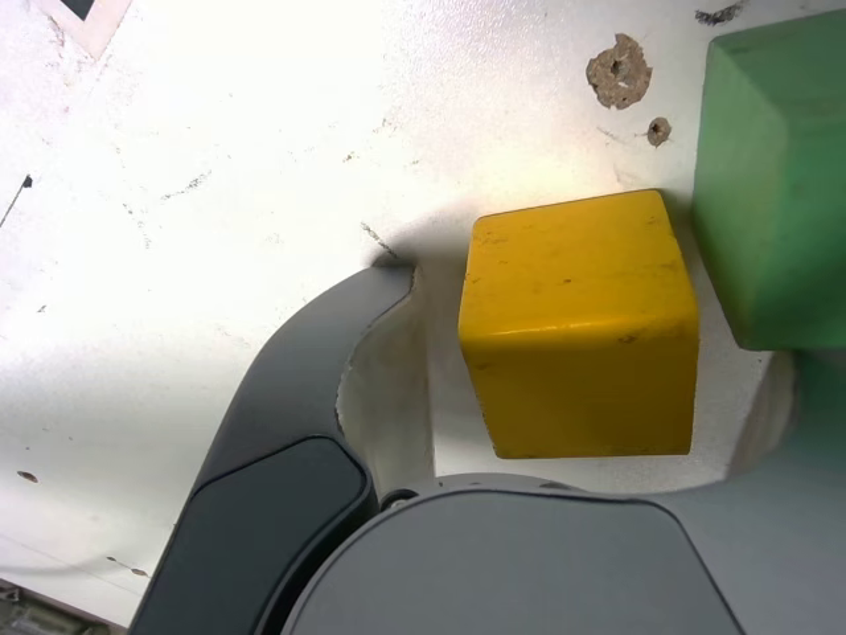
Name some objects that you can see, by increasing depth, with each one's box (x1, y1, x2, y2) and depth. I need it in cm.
green cube: [693, 11, 846, 349]; 7.1 cm
yellow cube: [459, 190, 698, 459]; 8.8 cm

